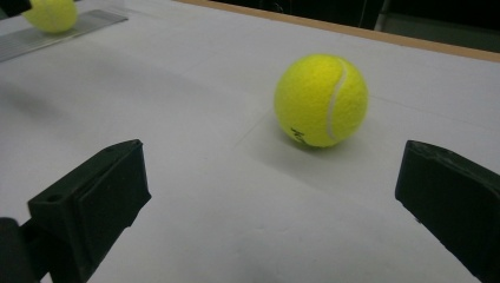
- Tell me if the tennis ball at pixel [322, 91] is wider than 100 mm.
- no
- the depth at the tennis ball at pixel [322, 91]?
- 157 mm
